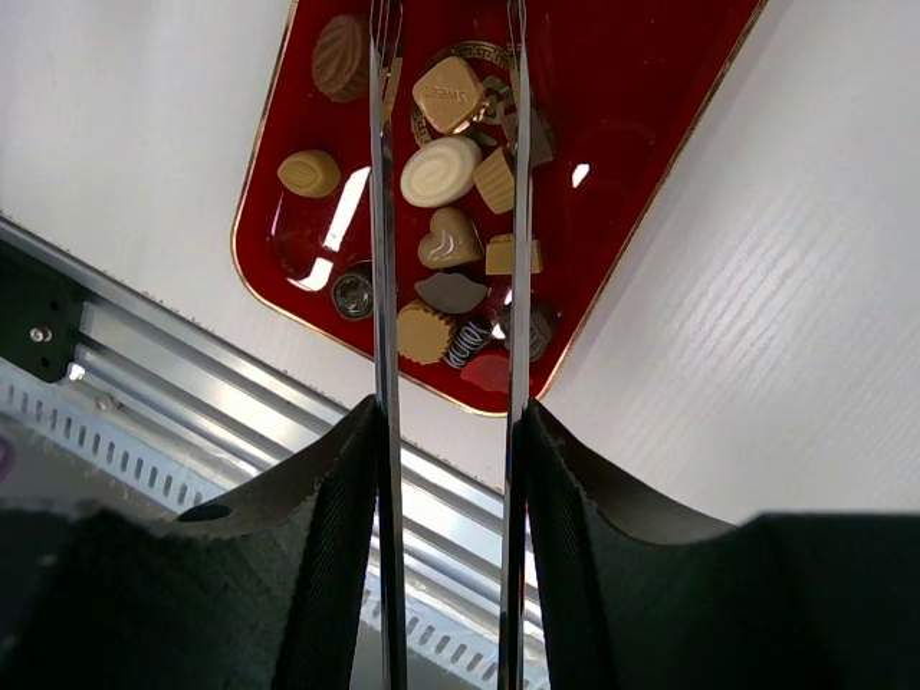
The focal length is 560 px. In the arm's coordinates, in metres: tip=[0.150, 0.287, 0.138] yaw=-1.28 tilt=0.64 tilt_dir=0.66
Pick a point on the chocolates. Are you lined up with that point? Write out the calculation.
Chocolates: pixel (443, 168)
Spot straight below the gripper: (525, 311)
Error right in the picture ≈ -0.033 m
Error up in the picture ≈ 0.063 m
Picture right, in the arm's axes = (cos(yaw), sin(yaw)) = (cos(-1.28), sin(-1.28)) = (0.287, -0.958)
Picture up, in the arm's axes = (-sin(yaw), cos(yaw)) = (0.958, 0.287)
Move = error right × picture right + error up × picture up = -0.033 × (0.287, -0.958) + 0.063 × (0.958, 0.287) = (0.051, 0.050) m
Target = tip + move = (0.150, 0.287) + (0.051, 0.050) = (0.201, 0.337) m
Length of the move = √(0.051² + 0.050²) = 0.071 m
Lined up (within 0.02 m)? 0.071 ≥ 0.02, so no
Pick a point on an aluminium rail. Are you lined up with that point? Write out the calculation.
Aluminium rail: pixel (216, 417)
Spot straight below the gripper: (525, 311)
Error right in the picture ≈ -0.179 m
Error up in the picture ≈ -0.076 m
Picture right, in the arm's axes = (cos(yaw), sin(yaw)) = (cos(-1.28), sin(-1.28)) = (0.287, -0.958)
Picture up, in the arm's axes = (-sin(yaw), cos(yaw)) = (0.958, 0.287)
Move = error right × picture right + error up × picture up = -0.179 × (0.287, -0.958) + (-0.076) × (0.958, 0.287) = (-0.124, 0.150) m
Target = tip + move = (0.150, 0.287) + (-0.124, 0.150) = (0.026, 0.437) m
Length of the move = √((-0.124)² + 0.150²) = 0.195 m
Lined up (within 0.02 m)? 0.195 ≥ 0.02, so no
